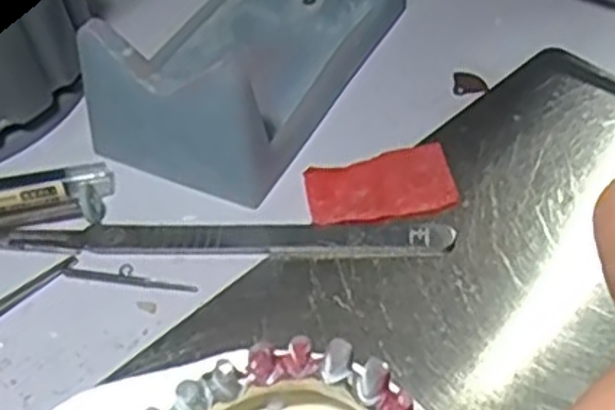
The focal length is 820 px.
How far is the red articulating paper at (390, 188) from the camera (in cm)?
24.4
